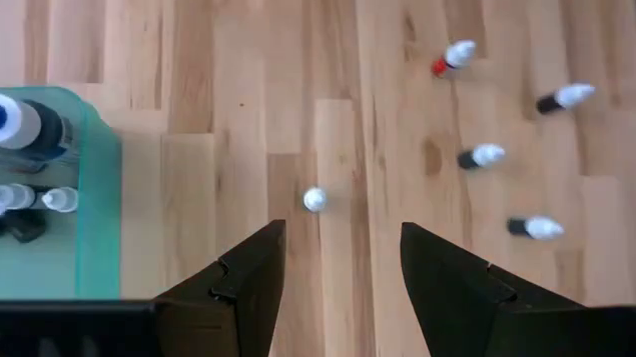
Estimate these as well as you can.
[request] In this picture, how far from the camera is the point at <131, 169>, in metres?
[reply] 0.266 metres.
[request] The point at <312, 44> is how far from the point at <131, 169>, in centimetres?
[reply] 19.1 centimetres.
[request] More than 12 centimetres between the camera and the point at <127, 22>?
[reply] Yes.
